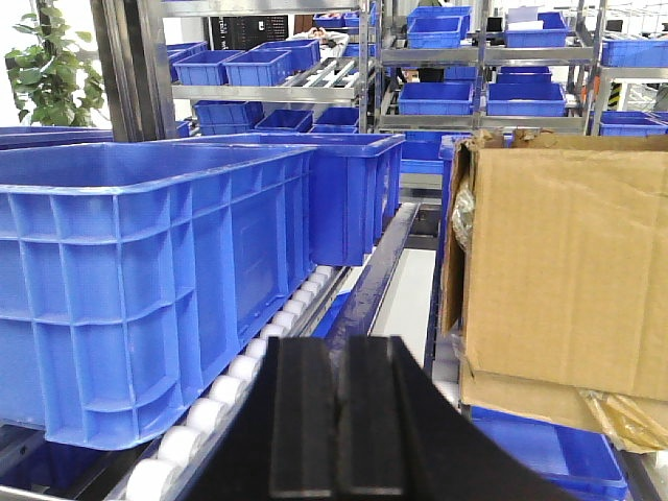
Seen from the camera, the point at (533, 282) lies at a depth of 34.1 cm.
The distance of the point at (204, 193) from the point at (574, 55) is about 261.2 cm.
For the point at (170, 165) versus the point at (574, 55), closer to the camera is the point at (170, 165).
